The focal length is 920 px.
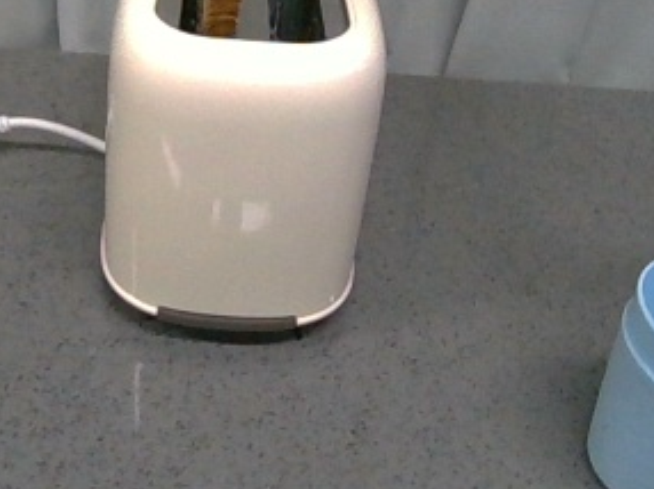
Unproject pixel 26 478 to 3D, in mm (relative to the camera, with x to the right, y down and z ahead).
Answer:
(-133, 104, 402)

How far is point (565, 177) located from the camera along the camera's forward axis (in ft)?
2.132

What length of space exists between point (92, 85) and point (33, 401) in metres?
0.298

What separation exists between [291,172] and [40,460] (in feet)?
0.566

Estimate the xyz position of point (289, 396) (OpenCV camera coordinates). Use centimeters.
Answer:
(-2.0, 7.4, 46.2)

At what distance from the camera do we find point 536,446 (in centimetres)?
46.4

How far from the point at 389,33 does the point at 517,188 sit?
16.6 cm

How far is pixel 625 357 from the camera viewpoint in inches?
16.61

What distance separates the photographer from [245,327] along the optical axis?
18.58 inches

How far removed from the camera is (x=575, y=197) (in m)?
0.632

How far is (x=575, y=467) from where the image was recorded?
459 millimetres

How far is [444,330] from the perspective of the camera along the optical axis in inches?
20.29

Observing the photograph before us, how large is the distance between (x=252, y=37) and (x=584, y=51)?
40.6 centimetres

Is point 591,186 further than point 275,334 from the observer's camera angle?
Yes

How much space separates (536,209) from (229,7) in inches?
11.58

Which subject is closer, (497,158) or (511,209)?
(511,209)

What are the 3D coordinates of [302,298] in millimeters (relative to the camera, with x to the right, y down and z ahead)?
(-13, 26, 472)

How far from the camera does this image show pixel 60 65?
674 mm

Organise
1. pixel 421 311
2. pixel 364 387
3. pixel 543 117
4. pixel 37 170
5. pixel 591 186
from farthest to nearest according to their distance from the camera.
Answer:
pixel 543 117 > pixel 591 186 > pixel 37 170 > pixel 421 311 > pixel 364 387

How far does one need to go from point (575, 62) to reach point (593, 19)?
3.8cm

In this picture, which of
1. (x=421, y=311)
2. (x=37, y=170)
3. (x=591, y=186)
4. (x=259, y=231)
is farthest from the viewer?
(x=591, y=186)

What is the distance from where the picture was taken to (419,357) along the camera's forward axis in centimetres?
49.6

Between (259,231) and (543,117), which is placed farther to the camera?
(543,117)
